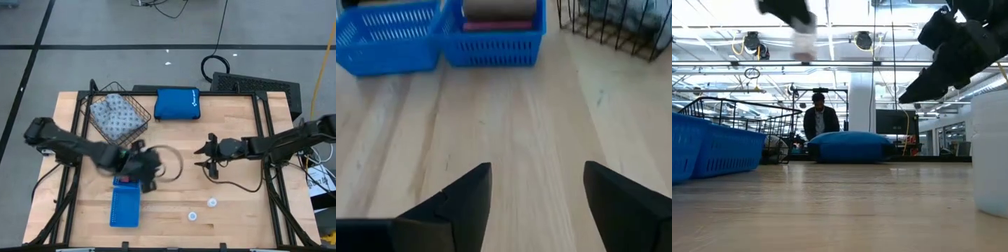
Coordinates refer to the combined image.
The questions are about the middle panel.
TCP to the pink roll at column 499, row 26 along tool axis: 27.5 centimeters.
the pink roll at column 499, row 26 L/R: Left.
